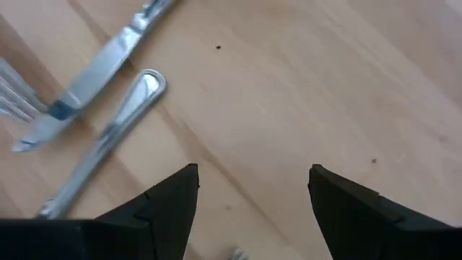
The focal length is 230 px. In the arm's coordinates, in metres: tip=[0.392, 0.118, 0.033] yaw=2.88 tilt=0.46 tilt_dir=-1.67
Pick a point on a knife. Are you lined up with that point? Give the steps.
Knife: at (86, 79)
Spot straight below the gripper: (253, 165)
Gap right in the image ≈ -0.113 m
Gap up in the image ≈ 0.057 m
Image right, in the arm's axes = (cos(yaw), sin(yaw)) = (cos(2.88), sin(2.88)) = (-0.966, 0.259)
Image up, in the arm's axes = (-sin(yaw), cos(yaw)) = (-0.259, -0.966)
Move = gap right × image right + gap up × image up = -0.113 × (-0.966, 0.259) + 0.057 × (-0.259, -0.966) = (0.094, -0.084) m
Goal = tip + move = (0.392, 0.118) + (0.094, -0.084) = (0.486, 0.034) m
Distance to move = √(0.094² + (-0.084)²) = 0.126 m
Lined up (within 0.02 m)? 0.126 ≥ 0.02, so no
